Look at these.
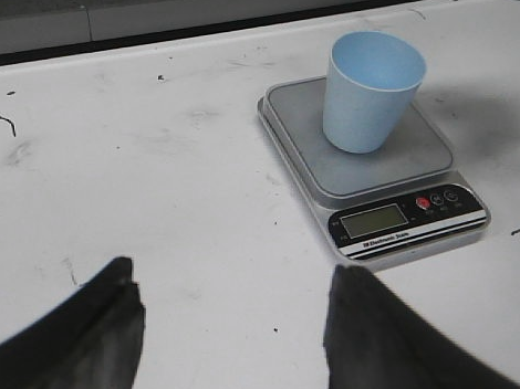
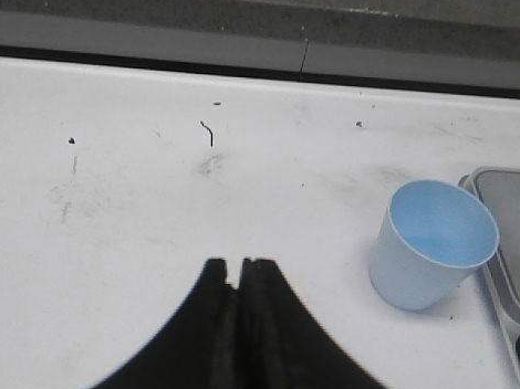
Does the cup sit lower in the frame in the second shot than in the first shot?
yes

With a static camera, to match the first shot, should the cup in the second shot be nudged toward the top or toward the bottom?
toward the top

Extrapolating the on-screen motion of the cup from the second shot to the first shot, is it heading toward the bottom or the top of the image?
the top

